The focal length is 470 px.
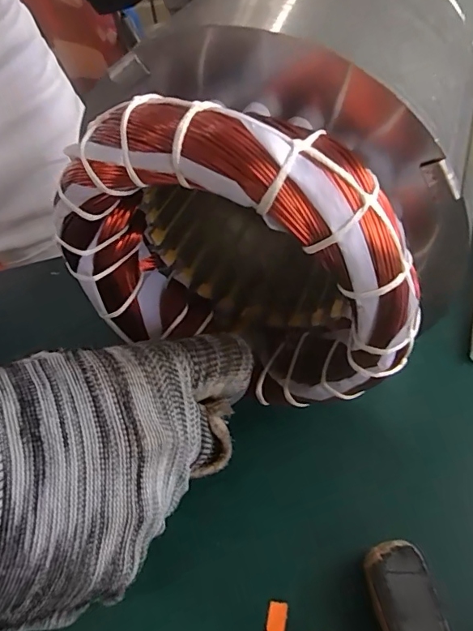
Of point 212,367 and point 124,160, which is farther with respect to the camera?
point 212,367

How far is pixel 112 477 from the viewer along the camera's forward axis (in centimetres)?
13.8

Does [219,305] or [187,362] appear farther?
[219,305]

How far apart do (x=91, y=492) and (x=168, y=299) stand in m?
0.099

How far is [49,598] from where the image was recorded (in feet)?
0.442

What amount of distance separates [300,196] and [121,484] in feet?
0.315

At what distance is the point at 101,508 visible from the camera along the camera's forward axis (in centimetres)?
13.7

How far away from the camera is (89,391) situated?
14.4 centimetres

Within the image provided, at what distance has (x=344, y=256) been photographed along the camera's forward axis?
0.120 metres

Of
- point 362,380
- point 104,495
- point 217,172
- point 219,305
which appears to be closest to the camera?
point 217,172

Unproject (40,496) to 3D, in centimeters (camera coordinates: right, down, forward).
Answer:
(-5.5, 5.0, 13.3)

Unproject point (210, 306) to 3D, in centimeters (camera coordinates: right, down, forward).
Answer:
(-1.2, -0.5, 22.0)

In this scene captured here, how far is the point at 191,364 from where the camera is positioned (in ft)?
0.532

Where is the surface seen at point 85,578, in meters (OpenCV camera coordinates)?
(-0.043, 0.075, 0.136)

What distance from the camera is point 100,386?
5.73 inches

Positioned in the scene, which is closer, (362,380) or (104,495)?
(104,495)

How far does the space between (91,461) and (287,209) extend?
0.091m

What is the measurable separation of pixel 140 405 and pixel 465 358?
0.547 feet

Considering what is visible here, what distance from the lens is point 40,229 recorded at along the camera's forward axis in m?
0.428

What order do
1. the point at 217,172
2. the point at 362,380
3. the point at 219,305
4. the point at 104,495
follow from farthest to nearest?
the point at 219,305
the point at 362,380
the point at 104,495
the point at 217,172

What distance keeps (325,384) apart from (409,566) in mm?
68

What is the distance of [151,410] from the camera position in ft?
0.485
